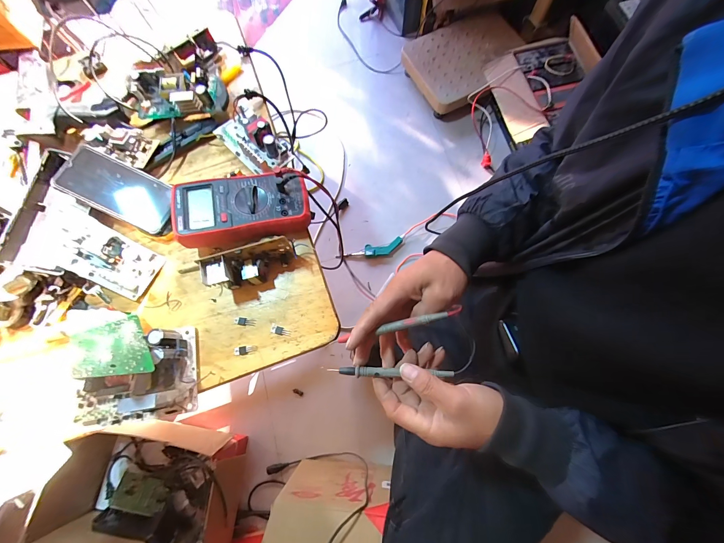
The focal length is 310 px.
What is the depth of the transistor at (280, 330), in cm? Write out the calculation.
Edge pixels: (271, 327), (290, 334)
True size across the view ≈ 2.8 cm
Size in pixels = √((290 - 271)² + (334 - 327)²) = 20 px
Distance = focal length · true size / size in pixels = 310 · 2.8 / 20 = 43.4 cm
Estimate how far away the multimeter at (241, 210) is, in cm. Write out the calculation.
Edge pixels: (171, 219), (309, 203)
True size across the view ≈ 19.8 cm
Size in pixels = √((309 - 171)² + (219 - 203)²) = 139 px
Distance = focal length · true size / size in pixels = 310 · 19.8 / 139 = 44.2 cm
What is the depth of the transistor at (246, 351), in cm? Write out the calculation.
Edge pixels: (233, 351), (256, 349)
True size across the view ≈ 3.1 cm
Size in pixels = √((256 - 233)² + (351 - 349)²) = 23 px
Distance = focal length · true size / size in pixels = 310 · 3.1 / 23 = 41.8 cm
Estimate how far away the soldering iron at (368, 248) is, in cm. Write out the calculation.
Edge pixels: (344, 256), (403, 240)
True size across the view ≈ 20.4 cm
Size in pixels = √((403 - 344)² + (256 - 240)²) = 61 px
Distance = focal length · true size / size in pixels = 310 · 20.4 / 61 = 103.7 cm
